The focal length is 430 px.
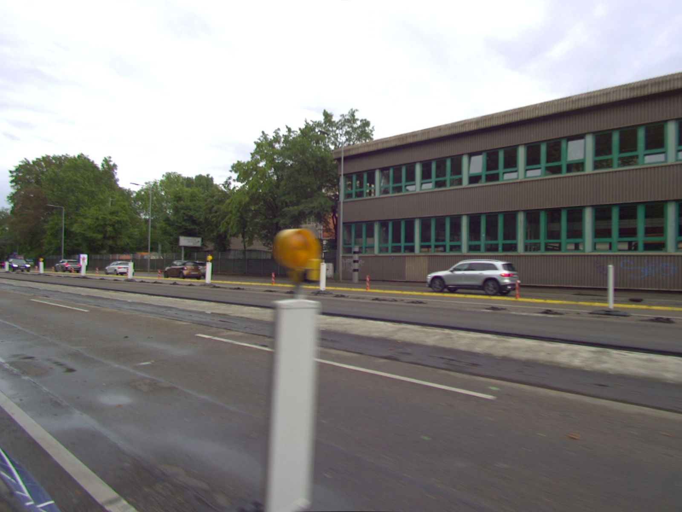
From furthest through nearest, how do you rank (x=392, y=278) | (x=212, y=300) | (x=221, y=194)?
(x=221, y=194)
(x=392, y=278)
(x=212, y=300)

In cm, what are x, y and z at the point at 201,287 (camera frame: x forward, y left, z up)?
(1670, 543, -120)

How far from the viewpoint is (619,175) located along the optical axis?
71.7 feet

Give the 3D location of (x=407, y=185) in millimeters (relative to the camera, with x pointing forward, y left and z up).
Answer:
(31230, -4909, 5057)

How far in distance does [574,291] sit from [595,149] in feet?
27.4

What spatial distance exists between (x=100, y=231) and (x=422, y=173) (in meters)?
54.1

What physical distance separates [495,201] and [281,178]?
18512 millimetres

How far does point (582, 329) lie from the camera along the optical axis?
25.6ft

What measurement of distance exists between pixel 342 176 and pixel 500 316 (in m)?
27.0

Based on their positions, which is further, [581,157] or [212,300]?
[581,157]

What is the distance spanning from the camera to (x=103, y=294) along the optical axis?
48.0ft

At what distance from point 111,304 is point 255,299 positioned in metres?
3.88

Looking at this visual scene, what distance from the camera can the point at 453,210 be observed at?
92.5 ft

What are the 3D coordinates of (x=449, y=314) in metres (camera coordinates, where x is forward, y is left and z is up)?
(9.60, -2.47, -1.28)

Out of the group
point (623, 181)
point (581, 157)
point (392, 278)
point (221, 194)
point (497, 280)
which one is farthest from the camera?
point (221, 194)

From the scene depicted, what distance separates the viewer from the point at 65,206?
3059 inches

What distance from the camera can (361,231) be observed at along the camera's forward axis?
33.4 meters

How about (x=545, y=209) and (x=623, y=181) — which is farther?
(x=545, y=209)

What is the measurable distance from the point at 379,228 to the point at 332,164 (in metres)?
7.79

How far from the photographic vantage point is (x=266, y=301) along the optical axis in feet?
41.6

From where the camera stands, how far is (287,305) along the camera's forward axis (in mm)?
11828

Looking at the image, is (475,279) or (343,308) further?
(475,279)

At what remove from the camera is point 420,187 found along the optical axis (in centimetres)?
2979
